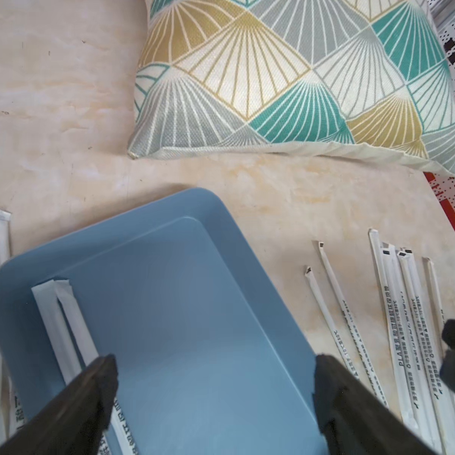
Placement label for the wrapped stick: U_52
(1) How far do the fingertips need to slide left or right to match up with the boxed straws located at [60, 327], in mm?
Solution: 112 millimeters left
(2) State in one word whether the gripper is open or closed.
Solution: Open
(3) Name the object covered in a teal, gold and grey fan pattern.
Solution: a pillow
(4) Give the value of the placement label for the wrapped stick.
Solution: U_52
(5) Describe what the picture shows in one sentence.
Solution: A blue tray holding slim paper-wrapped sticks sits on a light marbled surface, with more wrapped sticks to its right and a patterned pillow behind it.
